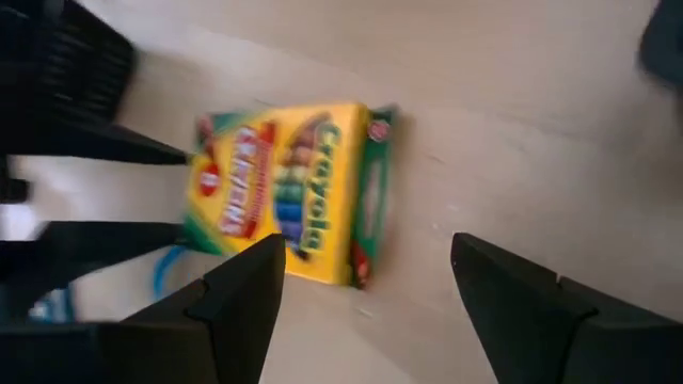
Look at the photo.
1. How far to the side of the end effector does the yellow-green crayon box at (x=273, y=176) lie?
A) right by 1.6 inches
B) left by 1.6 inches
B
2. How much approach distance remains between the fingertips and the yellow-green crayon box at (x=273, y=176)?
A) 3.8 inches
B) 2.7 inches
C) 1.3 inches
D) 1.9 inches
D
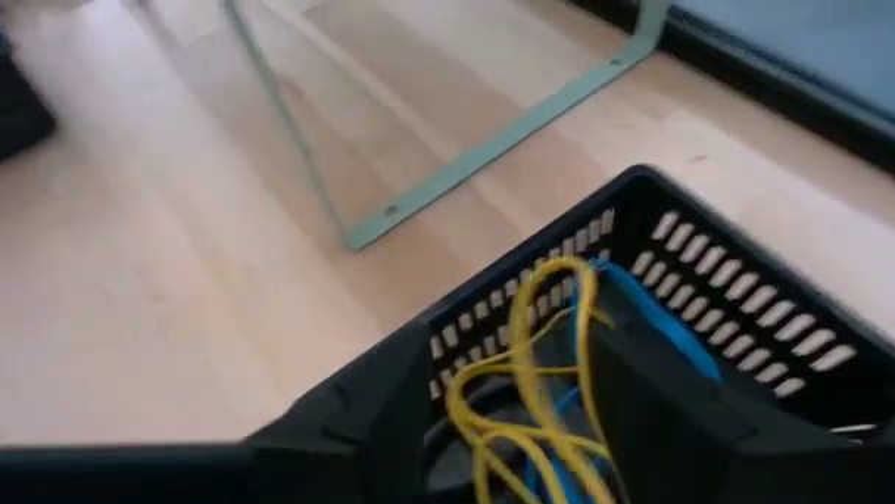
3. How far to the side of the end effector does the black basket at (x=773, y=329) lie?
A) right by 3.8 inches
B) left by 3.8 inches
A
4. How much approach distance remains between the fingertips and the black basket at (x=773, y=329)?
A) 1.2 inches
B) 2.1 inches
B
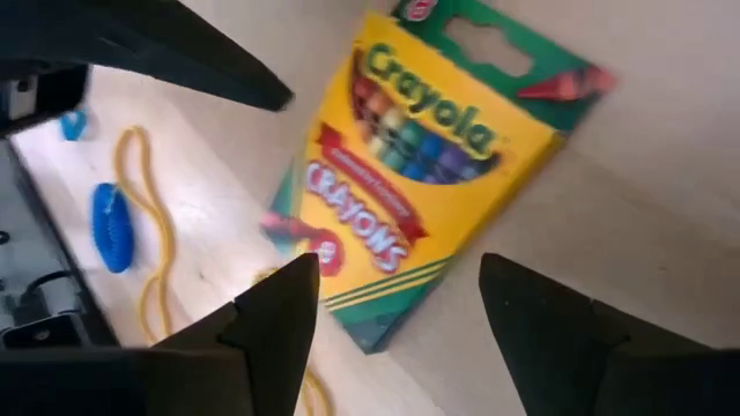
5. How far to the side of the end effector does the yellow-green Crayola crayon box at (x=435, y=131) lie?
right by 0.4 inches
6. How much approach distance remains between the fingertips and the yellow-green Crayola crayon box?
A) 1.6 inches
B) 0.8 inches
B
